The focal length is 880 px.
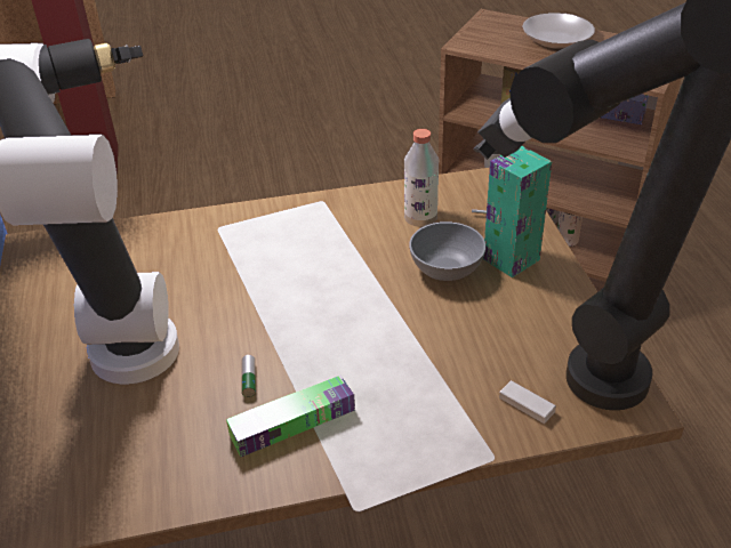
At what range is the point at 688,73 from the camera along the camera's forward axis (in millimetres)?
950

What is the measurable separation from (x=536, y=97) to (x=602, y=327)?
35.7 centimetres

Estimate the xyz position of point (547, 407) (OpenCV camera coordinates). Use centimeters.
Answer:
(26.7, 19.5, 127.5)

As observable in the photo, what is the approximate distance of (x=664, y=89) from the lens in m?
2.051

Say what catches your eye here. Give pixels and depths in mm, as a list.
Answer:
- box (516,210): 1437 mm
- bottle (420,182): 1585 mm
- battery (248,376): 1336 mm

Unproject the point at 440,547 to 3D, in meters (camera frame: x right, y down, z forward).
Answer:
(0.174, 0.634, 2.027)

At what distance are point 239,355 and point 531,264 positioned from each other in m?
0.538

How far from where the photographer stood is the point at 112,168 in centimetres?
111.7

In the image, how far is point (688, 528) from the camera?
6.695 ft

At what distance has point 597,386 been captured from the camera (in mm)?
1277

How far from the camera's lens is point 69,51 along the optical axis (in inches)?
57.79

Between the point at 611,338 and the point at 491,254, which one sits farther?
the point at 491,254

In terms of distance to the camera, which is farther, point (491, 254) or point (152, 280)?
point (491, 254)

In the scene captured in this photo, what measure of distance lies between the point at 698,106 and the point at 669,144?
65mm

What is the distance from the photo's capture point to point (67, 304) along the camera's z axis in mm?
1509

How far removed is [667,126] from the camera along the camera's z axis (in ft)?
3.325

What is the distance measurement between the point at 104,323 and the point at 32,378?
0.176 meters

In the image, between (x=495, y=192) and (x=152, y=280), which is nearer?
(x=152, y=280)
